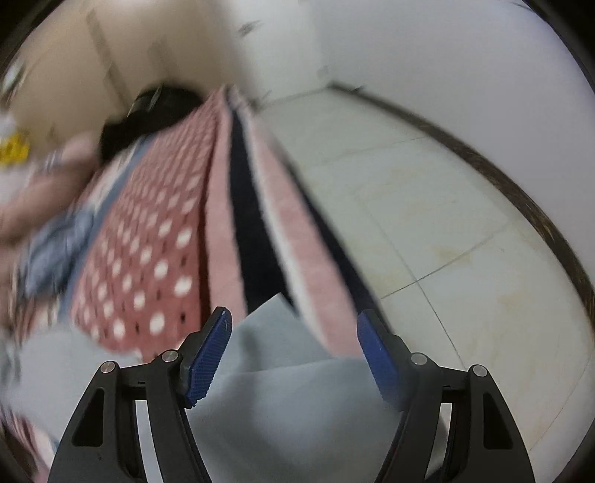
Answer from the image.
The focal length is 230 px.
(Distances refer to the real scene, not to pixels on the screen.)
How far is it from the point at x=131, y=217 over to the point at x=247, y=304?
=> ~27 cm
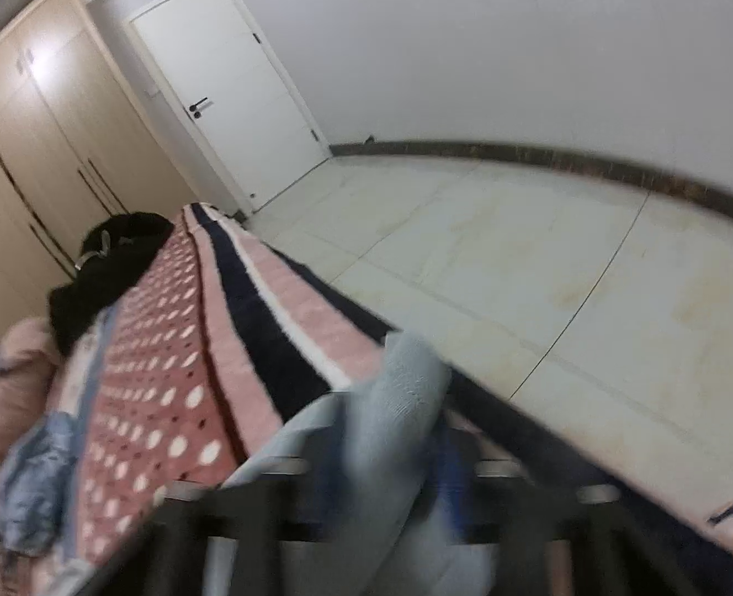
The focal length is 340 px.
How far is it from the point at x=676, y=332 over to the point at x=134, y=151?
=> ~236 cm
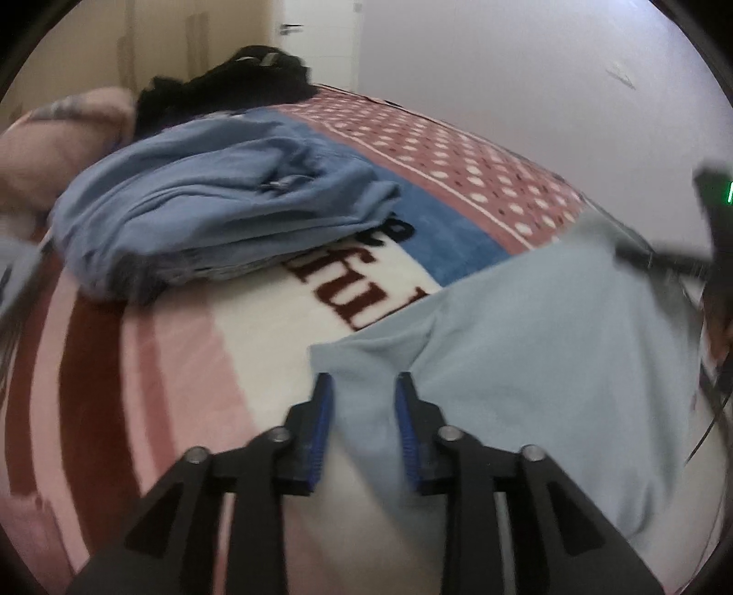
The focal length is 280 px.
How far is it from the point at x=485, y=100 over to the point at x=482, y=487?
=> ~199 cm
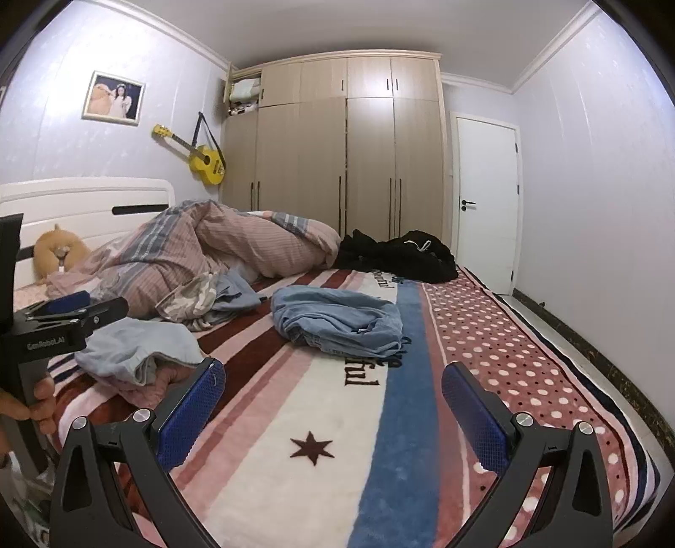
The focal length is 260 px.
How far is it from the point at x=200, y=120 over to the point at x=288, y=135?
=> ~86 cm
